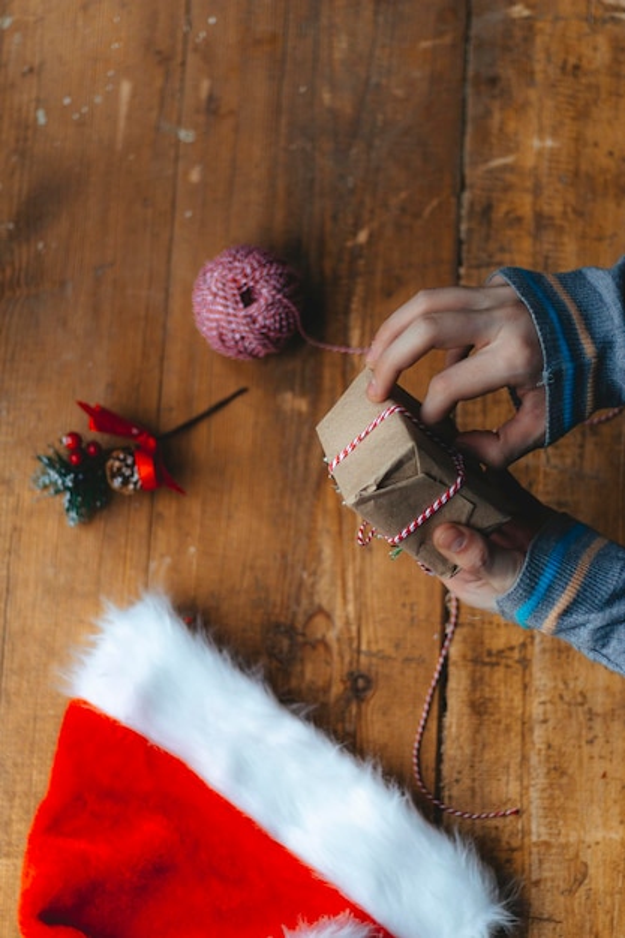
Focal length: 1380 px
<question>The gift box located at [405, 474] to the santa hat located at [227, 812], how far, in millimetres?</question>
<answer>Around 255 millimetres, point to point.</answer>
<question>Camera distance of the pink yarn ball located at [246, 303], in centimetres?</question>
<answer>80.5 centimetres from the camera.</answer>
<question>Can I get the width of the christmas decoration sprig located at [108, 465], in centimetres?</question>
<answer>Probably around 6.0 centimetres.</answer>
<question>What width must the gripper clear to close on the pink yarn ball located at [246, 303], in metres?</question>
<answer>Around 0.065 metres, I'd say.</answer>
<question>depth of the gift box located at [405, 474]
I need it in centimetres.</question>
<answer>That's 67.3 centimetres.</answer>
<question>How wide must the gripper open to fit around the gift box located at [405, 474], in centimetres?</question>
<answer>About 7.3 centimetres across.</answer>
